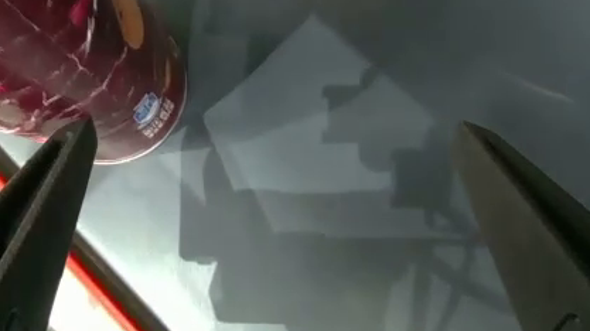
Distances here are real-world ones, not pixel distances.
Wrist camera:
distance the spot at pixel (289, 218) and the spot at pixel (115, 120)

8.7 centimeters

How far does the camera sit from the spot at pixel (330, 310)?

19.7 centimeters

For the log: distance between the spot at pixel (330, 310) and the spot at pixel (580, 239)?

12.4 centimeters

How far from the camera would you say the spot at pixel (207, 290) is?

19.4 centimeters

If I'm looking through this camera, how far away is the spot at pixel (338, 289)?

19.8 centimeters

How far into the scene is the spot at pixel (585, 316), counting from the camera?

7.9 centimeters

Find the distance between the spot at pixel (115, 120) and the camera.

14.9 centimeters

